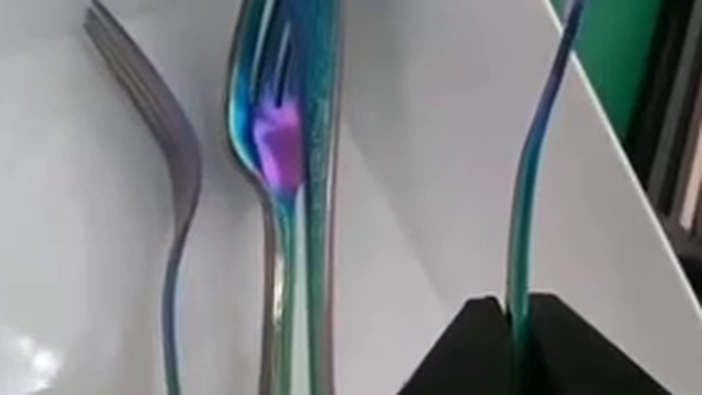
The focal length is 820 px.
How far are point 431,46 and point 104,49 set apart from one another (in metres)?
0.077

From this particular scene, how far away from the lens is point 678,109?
31.3 cm

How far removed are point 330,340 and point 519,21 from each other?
0.284 feet

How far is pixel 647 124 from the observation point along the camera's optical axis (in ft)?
1.026

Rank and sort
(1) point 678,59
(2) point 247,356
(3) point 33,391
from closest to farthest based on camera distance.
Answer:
(3) point 33,391 → (2) point 247,356 → (1) point 678,59

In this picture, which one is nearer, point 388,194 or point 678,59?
point 388,194

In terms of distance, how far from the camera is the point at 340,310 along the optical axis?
20.4 centimetres

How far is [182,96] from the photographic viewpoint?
202mm

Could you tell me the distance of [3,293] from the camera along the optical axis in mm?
181

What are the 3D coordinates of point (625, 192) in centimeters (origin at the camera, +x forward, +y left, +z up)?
(18.0, -6.2, 0.1)

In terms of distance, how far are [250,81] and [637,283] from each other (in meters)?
0.102

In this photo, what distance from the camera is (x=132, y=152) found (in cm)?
20.0

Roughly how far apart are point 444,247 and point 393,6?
0.063 metres

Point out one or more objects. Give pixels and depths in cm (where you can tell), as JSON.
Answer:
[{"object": "slim fork", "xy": [174, 255], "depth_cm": 19.6}, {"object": "blue fork", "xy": [564, 38]}]

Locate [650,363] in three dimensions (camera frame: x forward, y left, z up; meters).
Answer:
(0.185, -0.070, -0.039)

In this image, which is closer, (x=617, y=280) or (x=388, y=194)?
(x=617, y=280)

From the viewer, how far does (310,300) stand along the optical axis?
0.648 feet

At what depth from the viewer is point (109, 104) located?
0.200m
